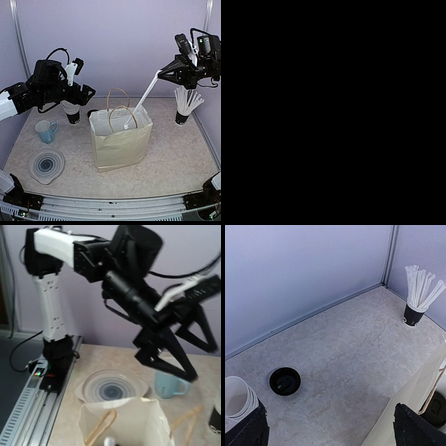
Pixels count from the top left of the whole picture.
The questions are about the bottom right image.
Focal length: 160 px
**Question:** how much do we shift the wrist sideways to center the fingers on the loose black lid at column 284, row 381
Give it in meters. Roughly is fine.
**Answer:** 0.13 to the left

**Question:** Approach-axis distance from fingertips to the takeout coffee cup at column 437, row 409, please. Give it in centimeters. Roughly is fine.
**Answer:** 9

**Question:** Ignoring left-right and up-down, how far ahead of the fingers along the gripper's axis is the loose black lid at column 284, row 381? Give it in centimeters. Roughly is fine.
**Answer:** 29

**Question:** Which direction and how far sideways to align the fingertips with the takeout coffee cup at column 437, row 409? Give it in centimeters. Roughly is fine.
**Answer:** 21 to the right

